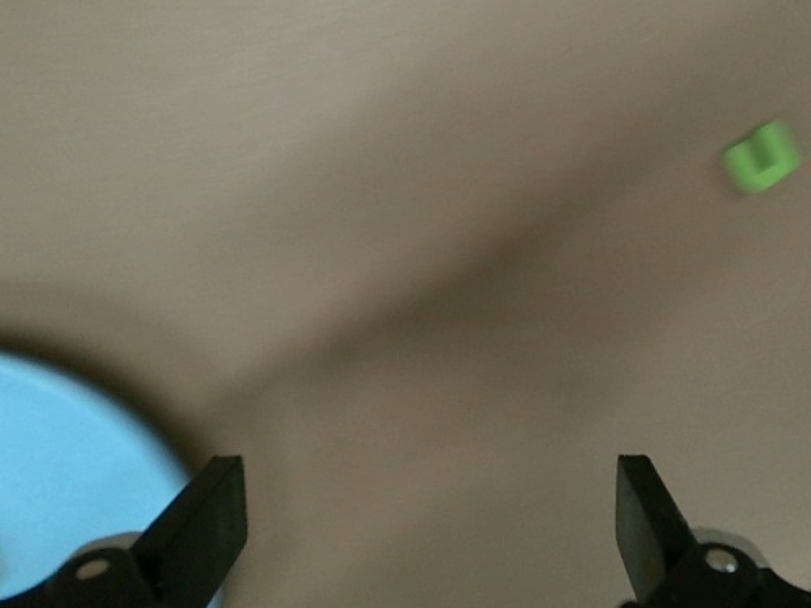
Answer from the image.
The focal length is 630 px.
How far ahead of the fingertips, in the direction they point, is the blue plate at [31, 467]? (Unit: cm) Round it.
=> 8 cm.
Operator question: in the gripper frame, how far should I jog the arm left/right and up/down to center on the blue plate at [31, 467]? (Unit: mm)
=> Left by 163 mm, down by 38 mm.
